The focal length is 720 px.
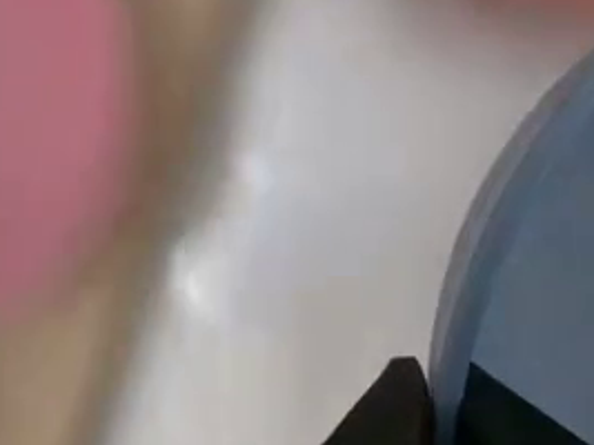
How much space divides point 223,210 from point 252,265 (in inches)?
1.08

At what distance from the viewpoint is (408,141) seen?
319 millimetres

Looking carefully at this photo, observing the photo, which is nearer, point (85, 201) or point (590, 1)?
point (85, 201)

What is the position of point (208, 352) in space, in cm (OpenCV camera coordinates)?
(-3.9, 5.8, 32.1)

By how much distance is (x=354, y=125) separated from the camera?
31.9cm

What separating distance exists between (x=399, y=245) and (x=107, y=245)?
12.3 cm

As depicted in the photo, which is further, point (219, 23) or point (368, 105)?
point (368, 105)

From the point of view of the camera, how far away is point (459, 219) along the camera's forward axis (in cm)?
31.8

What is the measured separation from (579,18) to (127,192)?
208 millimetres

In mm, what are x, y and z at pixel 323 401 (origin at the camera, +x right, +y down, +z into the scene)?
(12, 80, 319)

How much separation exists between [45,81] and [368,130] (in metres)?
0.130

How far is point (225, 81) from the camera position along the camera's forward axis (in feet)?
1.055

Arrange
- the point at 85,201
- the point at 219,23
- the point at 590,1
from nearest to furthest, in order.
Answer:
the point at 85,201
the point at 219,23
the point at 590,1

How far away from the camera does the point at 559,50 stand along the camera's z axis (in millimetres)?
316

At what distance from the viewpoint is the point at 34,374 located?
27.4cm

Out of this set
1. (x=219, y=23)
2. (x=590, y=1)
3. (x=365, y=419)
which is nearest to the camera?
(x=365, y=419)

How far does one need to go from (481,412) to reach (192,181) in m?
0.252

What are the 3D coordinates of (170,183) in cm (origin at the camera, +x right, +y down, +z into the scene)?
(-5.4, -1.6, 32.3)

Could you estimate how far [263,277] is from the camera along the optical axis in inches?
12.62

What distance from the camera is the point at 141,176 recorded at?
27.4cm

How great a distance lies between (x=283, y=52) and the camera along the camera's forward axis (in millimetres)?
321
